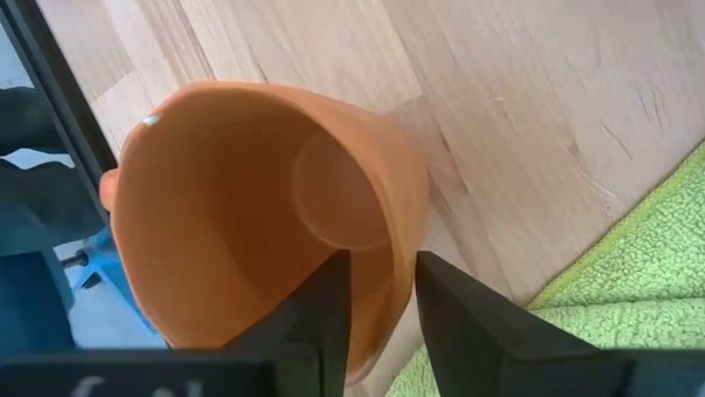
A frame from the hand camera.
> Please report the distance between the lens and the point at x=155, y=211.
119 mm.
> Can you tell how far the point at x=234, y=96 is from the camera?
100 mm.
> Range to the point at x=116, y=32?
217 mm.
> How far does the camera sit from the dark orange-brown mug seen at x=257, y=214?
162 mm.
